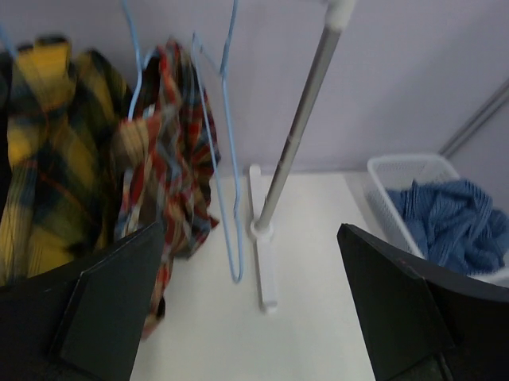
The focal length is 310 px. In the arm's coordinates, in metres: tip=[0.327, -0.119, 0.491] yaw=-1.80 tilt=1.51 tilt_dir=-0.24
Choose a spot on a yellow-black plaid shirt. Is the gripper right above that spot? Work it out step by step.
Yellow-black plaid shirt: at (67, 105)
Spot straight below the gripper: (196, 371)
Gap right in the image ≈ -0.170 m
Gap up in the image ≈ 0.177 m
Image right, in the arm's axes = (cos(yaw), sin(yaw)) = (cos(-1.80), sin(-1.80)) = (-0.227, -0.974)
Image up, in the arm's axes = (-sin(yaw), cos(yaw)) = (0.974, -0.227)
Move = gap right · image right + gap up · image up = -0.170 · (-0.227, -0.974) + 0.177 · (0.974, -0.227) = (0.211, 0.125) m
New position = tip + move = (0.327, -0.119) + (0.211, 0.125) = (0.538, 0.006) m
Length of the move = √(0.211² + 0.125²) = 0.245 m
Lined up (within 0.02 m)? 0.245 ≥ 0.02, so no
